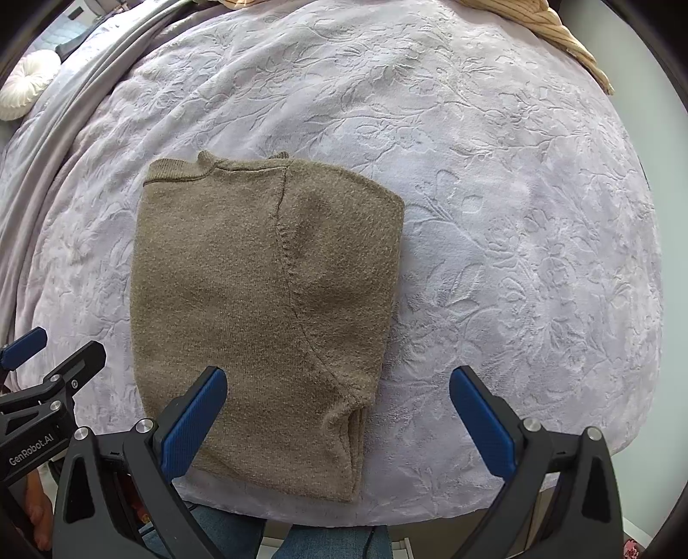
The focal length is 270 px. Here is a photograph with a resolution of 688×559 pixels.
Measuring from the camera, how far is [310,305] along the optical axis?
0.603 feet

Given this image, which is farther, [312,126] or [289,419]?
[312,126]

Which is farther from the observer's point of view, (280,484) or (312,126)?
(312,126)

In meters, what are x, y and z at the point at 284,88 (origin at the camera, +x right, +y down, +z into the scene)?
(-0.060, -0.226, 0.220)

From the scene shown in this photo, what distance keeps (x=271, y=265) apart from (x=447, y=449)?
0.21 metres

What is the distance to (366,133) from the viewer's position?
21.5 centimetres

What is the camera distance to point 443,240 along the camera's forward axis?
19.9 cm

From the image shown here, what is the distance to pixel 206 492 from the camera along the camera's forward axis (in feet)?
0.65

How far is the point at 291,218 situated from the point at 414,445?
0.21 metres

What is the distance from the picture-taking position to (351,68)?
0.21 meters

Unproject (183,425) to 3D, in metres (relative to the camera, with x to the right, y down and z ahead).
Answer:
(-0.052, 0.044, 0.069)

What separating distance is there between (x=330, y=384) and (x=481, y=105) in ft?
1.08

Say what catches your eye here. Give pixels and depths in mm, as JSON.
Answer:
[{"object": "brown sweater", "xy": [262, 300], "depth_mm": 184}]

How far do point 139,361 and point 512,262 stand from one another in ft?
1.11

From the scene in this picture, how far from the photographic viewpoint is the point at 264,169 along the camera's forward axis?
0.20m

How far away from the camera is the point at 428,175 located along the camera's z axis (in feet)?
0.67

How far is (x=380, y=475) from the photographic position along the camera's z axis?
0.631ft

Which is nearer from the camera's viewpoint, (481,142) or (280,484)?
(280,484)
